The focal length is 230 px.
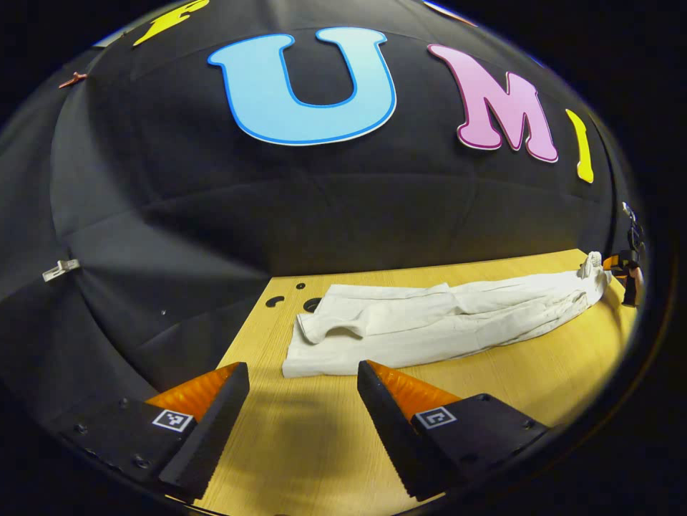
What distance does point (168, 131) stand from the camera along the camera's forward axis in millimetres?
272

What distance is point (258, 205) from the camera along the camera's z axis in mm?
399

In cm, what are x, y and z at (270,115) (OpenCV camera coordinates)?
(-10.2, -25.8, 28.4)

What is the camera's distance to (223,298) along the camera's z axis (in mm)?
512

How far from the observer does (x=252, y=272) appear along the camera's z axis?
1.727 ft

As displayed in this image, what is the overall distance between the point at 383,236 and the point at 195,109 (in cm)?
46.1

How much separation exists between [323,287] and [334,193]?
9.23 inches

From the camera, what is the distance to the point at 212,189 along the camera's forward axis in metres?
0.363

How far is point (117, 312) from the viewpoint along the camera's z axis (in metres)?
0.312

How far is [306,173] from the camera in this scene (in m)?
0.363

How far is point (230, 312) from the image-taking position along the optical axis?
0.519 m

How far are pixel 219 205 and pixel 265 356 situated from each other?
327 millimetres

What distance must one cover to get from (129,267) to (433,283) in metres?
0.683

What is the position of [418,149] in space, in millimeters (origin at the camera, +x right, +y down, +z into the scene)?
(135, -205, 336)

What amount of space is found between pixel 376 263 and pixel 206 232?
1.269 ft

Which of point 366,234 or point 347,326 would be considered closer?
point 347,326

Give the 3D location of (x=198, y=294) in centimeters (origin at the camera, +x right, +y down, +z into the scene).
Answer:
(-35.0, 10.3, 47.1)

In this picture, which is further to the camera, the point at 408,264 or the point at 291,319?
the point at 408,264

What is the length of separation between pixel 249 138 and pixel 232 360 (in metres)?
0.414

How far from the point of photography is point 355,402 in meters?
0.227
